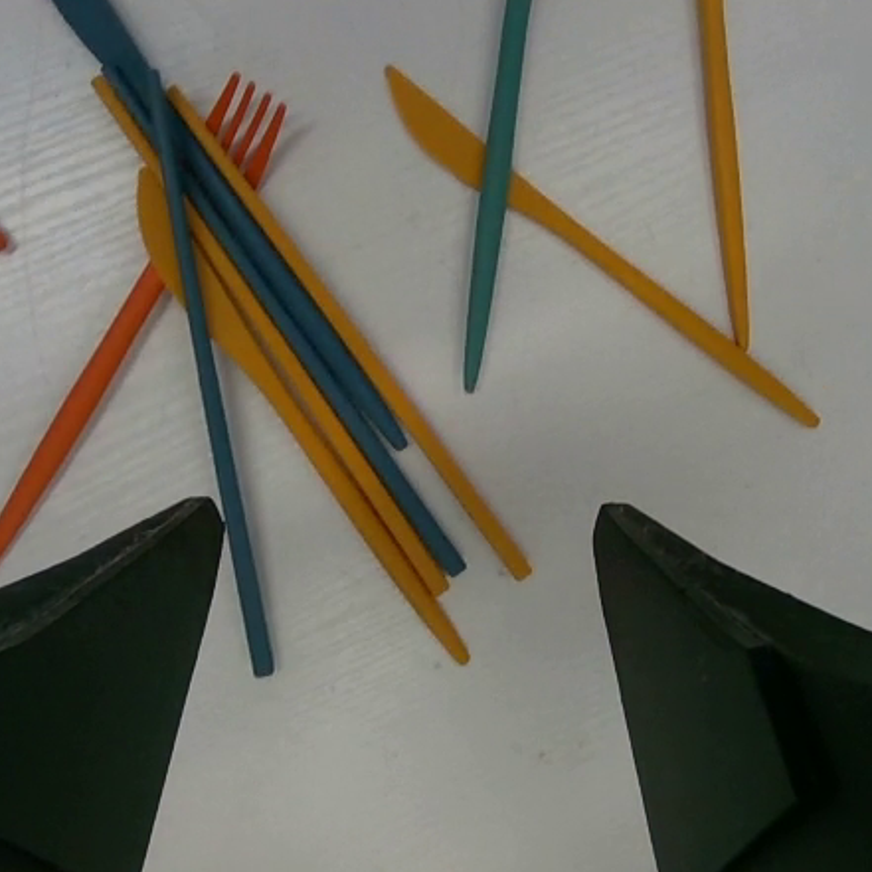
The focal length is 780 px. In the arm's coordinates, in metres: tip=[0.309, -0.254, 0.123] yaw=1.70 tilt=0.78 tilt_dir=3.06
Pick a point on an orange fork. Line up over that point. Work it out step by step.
Orange fork: pixel (107, 358)
Where the gripper would land: (356, 443)
Error right in the image ≈ -0.074 m
Error up in the image ≈ 0.027 m
Image right, in the arm's axes = (cos(yaw), sin(yaw)) = (cos(1.70), sin(1.70)) = (-0.129, 0.992)
Image up, in the arm's axes = (-sin(yaw), cos(yaw)) = (-0.992, -0.129)
Move = error right × image right + error up × image up = -0.074 × (-0.129, 0.992) + 0.027 × (-0.992, -0.129) = (-0.017, -0.077) m
Target = tip + move = (0.309, -0.254) + (-0.017, -0.077) = (0.292, -0.331) m
Length of the move = √((-0.017)² + (-0.077)²) = 0.079 m
Lined up already (within 0.02 m)? 0.079 ≥ 0.02, so no
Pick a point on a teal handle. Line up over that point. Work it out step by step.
Teal handle: pixel (493, 200)
Where the gripper would land: (356, 443)
Error right in the image ≈ 0.043 m
Error up in the image ≈ 0.075 m
Image right, in the arm's axes = (cos(yaw), sin(yaw)) = (cos(1.70), sin(1.70)) = (-0.129, 0.992)
Image up, in the arm's axes = (-sin(yaw), cos(yaw)) = (-0.992, -0.129)
Move = error right × image right + error up × image up = 0.043 × (-0.129, 0.992) + 0.075 × (-0.992, -0.129) = (-0.080, 0.033) m
Target = tip + move = (0.309, -0.254) + (-0.080, 0.033) = (0.229, -0.221) m
Length of the move = √((-0.080)² + 0.033²) = 0.087 m
Lined up already (within 0.02 m)? 0.087 ≥ 0.02, so no
